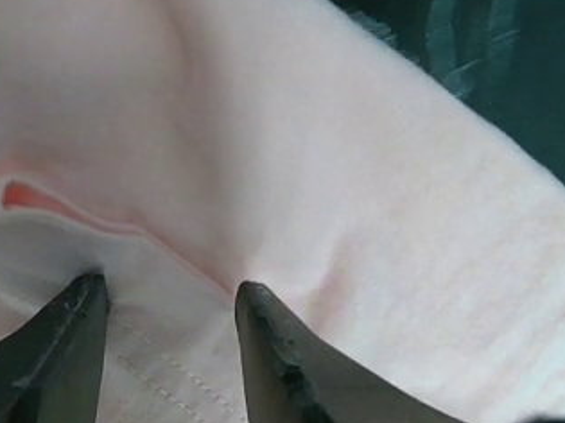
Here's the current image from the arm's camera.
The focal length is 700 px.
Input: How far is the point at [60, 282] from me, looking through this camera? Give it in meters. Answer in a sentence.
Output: The camera is separated from the point at [60, 282] by 0.141 m.
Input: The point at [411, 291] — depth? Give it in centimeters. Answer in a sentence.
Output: Relative to the camera, the point at [411, 291] sits at a depth of 16.9 cm.
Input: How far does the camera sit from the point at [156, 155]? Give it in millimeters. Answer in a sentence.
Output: Measured from the camera, the point at [156, 155] is 141 mm away.
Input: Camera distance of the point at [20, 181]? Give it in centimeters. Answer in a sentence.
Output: From the lens, the point at [20, 181] is about 13.5 cm away.
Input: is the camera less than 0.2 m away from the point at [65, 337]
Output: yes
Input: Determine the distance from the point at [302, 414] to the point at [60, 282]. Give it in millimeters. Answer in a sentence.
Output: The distance of the point at [302, 414] from the point at [60, 282] is about 78 mm.
